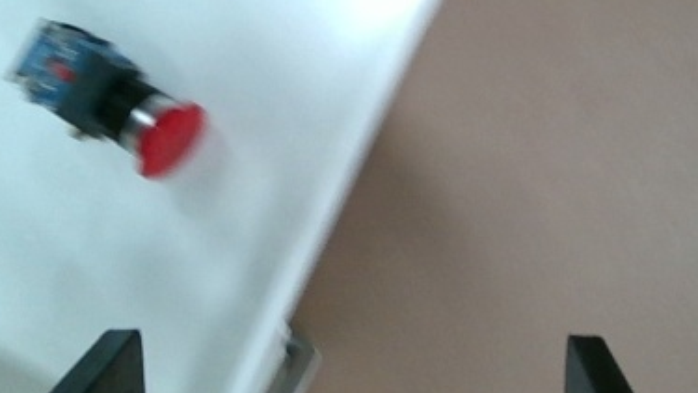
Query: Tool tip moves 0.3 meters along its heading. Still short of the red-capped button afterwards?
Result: no
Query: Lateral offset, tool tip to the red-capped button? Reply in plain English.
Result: It comes to 0.087 meters to the left.
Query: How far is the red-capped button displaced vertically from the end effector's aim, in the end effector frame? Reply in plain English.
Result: Move 0.025 meters up.
